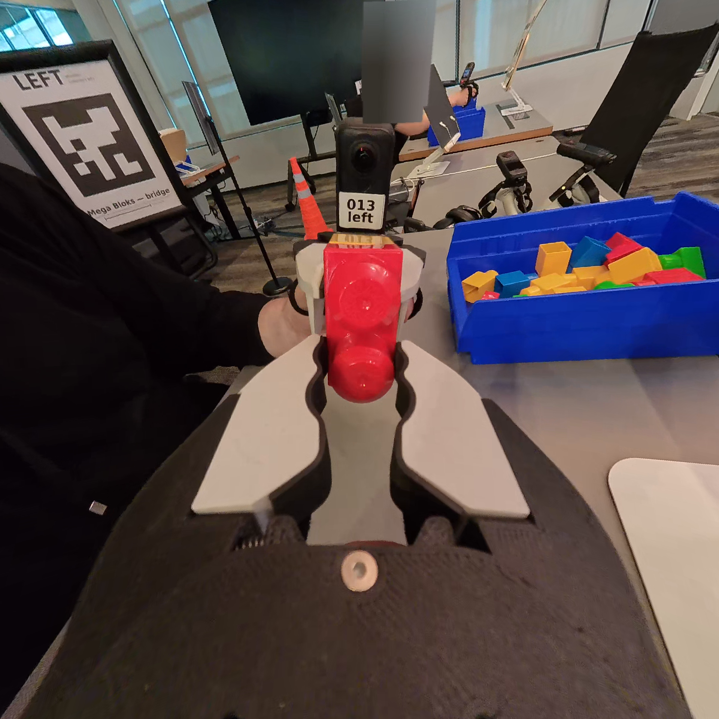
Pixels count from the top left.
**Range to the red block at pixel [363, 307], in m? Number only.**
0.11

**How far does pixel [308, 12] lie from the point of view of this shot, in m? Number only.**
2.78

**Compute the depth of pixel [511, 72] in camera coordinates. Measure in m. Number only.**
1.71

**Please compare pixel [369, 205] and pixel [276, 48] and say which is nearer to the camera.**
pixel [369, 205]

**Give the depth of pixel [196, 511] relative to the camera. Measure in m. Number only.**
0.06

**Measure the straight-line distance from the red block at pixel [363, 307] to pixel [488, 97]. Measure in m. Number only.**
5.26

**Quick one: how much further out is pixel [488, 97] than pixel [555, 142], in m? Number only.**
2.50

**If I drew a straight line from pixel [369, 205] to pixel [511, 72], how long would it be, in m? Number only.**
2.25

